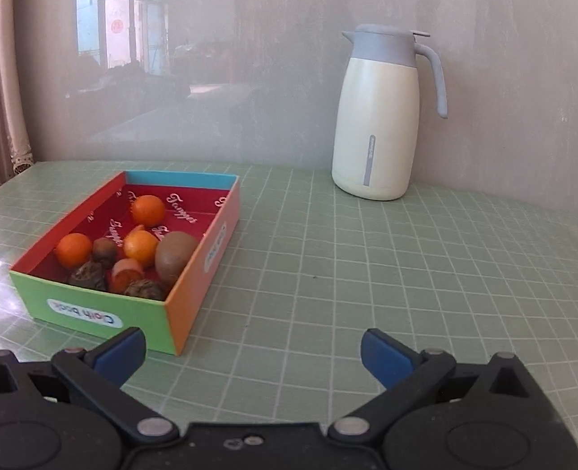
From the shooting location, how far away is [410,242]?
40.5 centimetres

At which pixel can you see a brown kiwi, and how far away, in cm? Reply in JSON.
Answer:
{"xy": [174, 256], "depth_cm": 28.3}

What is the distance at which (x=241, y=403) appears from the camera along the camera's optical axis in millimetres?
207

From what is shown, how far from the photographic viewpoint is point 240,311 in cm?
28.8

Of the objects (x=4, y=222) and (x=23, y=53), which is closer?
(x=4, y=222)

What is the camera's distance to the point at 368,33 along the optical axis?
40.0cm

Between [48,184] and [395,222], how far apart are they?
608mm

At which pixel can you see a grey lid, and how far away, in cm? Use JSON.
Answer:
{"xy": [385, 29], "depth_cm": 38.4}

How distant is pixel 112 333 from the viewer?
0.759ft

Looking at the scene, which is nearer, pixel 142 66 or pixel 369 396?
pixel 369 396

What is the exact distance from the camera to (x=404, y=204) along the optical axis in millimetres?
498

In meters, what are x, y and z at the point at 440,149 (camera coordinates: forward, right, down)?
(0.565, 0.286, -0.161)

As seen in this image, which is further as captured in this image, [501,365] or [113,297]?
[113,297]

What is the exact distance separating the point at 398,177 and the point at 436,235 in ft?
0.364

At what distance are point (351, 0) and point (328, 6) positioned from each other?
0.042m

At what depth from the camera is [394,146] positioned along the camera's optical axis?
458 millimetres

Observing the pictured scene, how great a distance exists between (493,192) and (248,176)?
0.485 metres

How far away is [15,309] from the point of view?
0.244 metres

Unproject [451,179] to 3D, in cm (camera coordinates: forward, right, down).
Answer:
(58.8, 31.7, -11.0)

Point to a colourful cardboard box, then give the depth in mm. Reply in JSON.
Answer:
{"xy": [92, 308], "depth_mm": 217}
